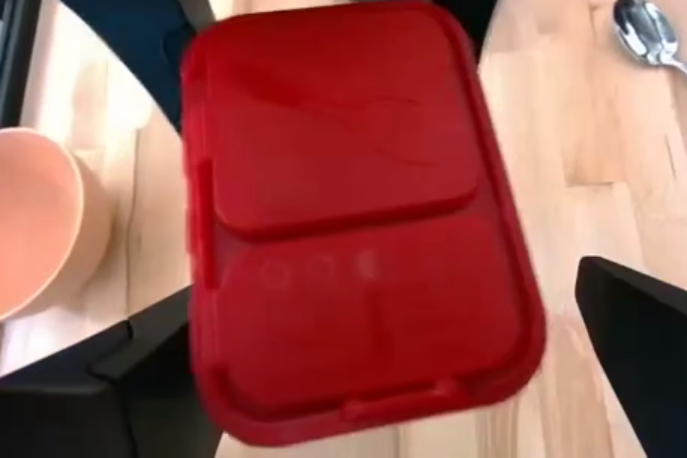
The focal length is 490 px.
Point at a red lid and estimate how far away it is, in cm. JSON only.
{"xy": [366, 320], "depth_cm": 6.1}
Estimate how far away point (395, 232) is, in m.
0.066
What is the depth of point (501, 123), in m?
0.391
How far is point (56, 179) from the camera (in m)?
0.409
